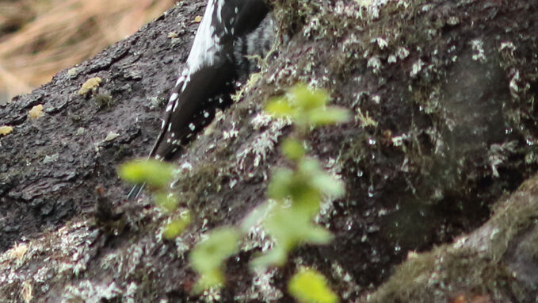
Figure out the length of the green leaf located at (213,256).
[a] 33 millimetres
[b] 18 millimetres
[c] 10 millimetres
[d] 6 millimetres
a
